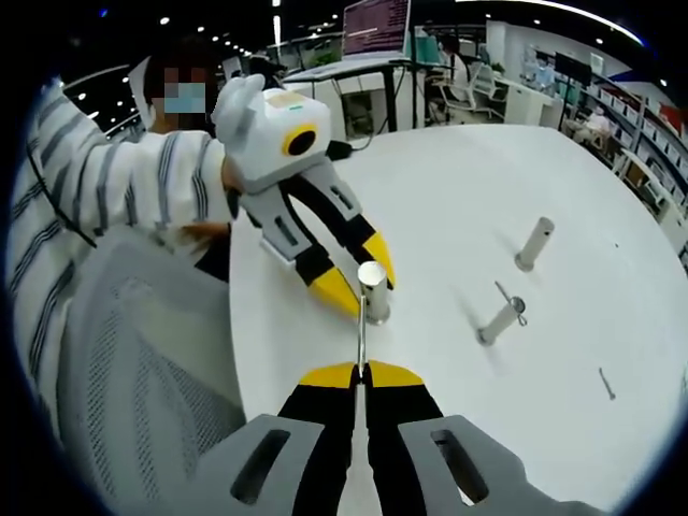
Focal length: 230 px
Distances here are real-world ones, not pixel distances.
how far between pixel (x=447, y=335) and pixel (x=282, y=101)
Round it.
Answer:
0.22 metres
Could you estimate how far pixel (x=168, y=285) is from the camera? Round it.
Answer:
0.17 metres
Give the depth of pixel (x=421, y=330) relative to the camera. Round it.
Answer:
0.19 metres
Estimate how far from the lens pixel (x=407, y=323) is. Round it.
Answer:
0.19 metres
Tell me how far into the scene pixel (x=479, y=357) sits, measured from the camera. Round it.
Answer:
0.16 metres
please estimate depth for pixel (x=182, y=261)
Round it.
Answer:
0.20 metres
